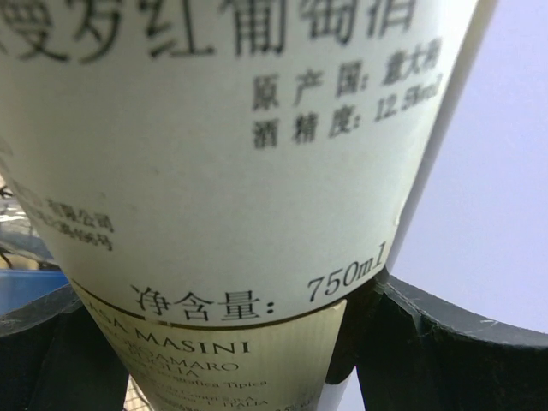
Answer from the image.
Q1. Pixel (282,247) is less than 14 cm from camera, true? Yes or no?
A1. Yes.

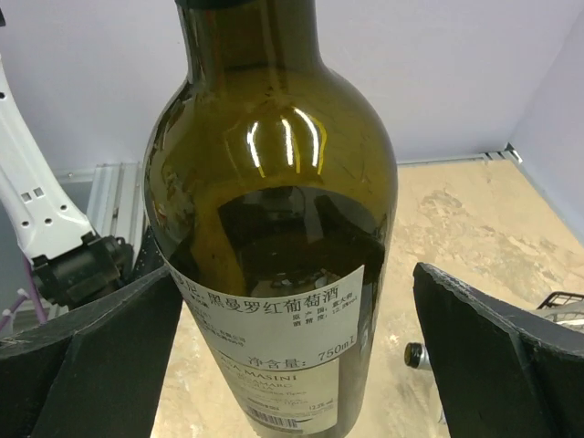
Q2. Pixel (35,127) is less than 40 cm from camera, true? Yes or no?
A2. No.

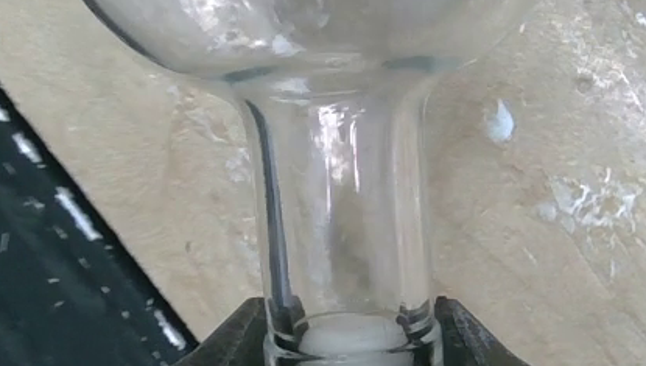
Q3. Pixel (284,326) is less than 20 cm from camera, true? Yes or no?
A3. Yes.

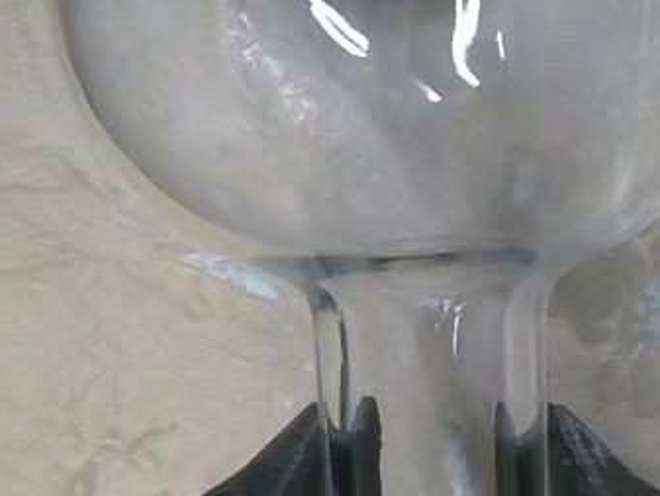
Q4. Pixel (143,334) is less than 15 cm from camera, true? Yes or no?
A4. No.

